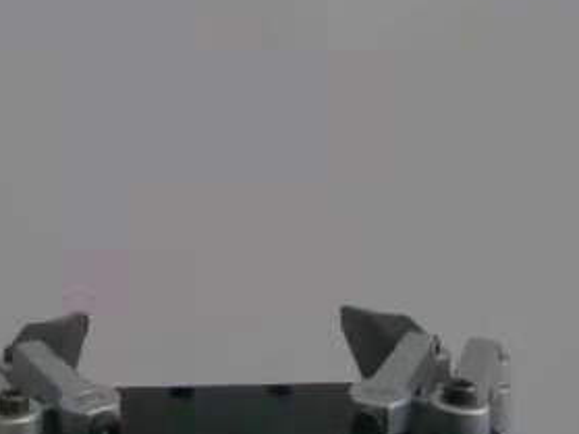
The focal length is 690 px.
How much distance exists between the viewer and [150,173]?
0.459m

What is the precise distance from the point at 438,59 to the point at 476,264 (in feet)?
0.466

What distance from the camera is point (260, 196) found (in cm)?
46.8

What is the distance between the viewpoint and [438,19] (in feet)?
1.596

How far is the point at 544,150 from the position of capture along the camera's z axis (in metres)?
0.485

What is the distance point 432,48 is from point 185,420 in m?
0.383

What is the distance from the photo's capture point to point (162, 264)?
459 millimetres

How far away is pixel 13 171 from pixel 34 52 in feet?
0.291

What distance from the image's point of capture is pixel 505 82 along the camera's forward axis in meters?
0.487

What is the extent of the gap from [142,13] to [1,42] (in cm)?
10.9

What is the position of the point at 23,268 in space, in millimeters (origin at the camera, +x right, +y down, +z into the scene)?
(-182, 36, 451)

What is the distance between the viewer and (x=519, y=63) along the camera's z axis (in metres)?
0.488

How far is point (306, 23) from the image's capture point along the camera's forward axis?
1.568ft

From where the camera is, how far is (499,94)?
48.6cm

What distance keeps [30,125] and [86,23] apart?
8.4 cm

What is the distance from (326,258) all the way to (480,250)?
4.02 inches

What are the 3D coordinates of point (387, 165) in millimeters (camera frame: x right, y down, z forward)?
(64, -36, 477)

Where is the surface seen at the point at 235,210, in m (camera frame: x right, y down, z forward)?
(-0.038, -0.005, 0.465)
